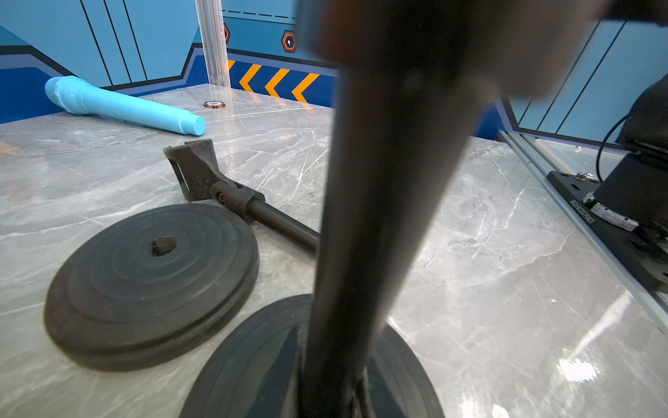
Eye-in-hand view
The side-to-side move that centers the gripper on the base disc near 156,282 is 9 cm left.
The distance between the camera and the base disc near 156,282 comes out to 13 cm.
